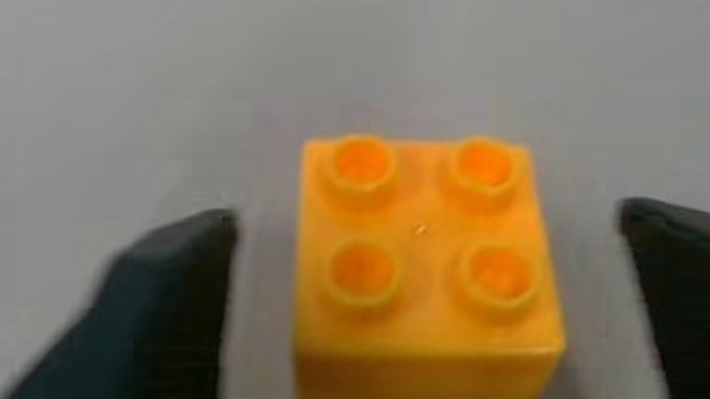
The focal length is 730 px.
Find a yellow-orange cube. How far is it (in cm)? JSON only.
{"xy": [429, 324], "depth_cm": 8.9}
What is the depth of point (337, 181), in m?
0.10
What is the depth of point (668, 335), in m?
0.10
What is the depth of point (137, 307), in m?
0.07
